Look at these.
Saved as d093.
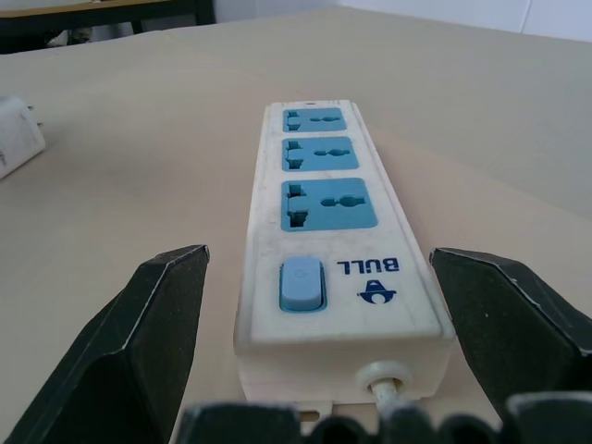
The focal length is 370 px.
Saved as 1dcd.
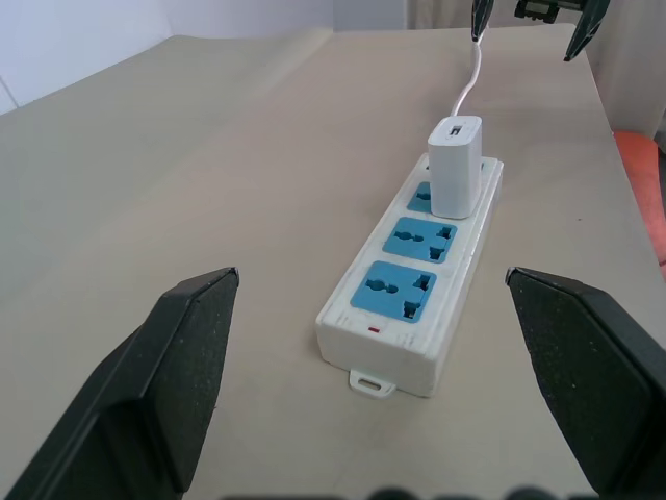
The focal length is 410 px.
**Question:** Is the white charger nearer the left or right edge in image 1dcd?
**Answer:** right

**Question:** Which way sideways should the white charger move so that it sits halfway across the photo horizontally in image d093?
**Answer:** right

